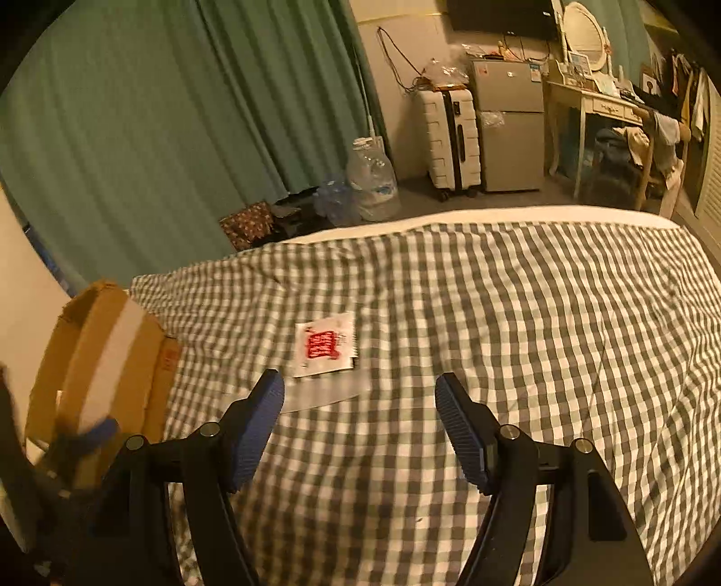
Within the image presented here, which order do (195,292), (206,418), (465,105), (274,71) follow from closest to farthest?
(206,418) → (195,292) → (465,105) → (274,71)

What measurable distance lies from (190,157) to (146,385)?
1.382m

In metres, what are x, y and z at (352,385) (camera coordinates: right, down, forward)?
(-0.008, 0.072, 0.234)

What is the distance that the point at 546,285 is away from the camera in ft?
0.757

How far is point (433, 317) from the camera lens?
0.831 ft

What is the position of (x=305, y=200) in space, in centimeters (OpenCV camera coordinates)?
(-40.0, -73.0, 187.4)

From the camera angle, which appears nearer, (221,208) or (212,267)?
(212,267)

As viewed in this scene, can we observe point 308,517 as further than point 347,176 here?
No

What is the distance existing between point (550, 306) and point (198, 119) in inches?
68.29

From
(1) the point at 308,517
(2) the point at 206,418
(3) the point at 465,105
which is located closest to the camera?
(1) the point at 308,517

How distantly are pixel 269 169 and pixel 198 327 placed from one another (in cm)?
174.7

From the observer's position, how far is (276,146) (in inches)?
64.09

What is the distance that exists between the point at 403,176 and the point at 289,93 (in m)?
0.967

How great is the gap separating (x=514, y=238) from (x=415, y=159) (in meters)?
1.594

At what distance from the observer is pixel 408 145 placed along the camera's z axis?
1.546 m

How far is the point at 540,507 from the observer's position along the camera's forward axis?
0.128 metres

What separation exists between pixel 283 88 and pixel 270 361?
1.834m

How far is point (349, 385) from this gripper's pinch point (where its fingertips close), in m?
0.113

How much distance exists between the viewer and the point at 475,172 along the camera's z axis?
129.4cm

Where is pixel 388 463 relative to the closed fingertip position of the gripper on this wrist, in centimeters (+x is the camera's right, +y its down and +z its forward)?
(1.9, 8.5, 5.5)

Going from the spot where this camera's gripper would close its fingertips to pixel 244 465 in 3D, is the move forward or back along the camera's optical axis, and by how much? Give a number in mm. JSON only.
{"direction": "back", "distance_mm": 66}

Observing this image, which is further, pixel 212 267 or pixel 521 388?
pixel 212 267

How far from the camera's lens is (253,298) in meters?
0.328

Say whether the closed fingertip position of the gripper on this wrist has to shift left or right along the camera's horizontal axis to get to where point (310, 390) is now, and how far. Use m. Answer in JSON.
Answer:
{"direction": "left", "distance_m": 0.048}

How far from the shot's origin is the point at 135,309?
243 mm

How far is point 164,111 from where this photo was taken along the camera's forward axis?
83.0cm

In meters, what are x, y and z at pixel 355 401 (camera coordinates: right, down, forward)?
(-0.005, 0.084, 0.227)
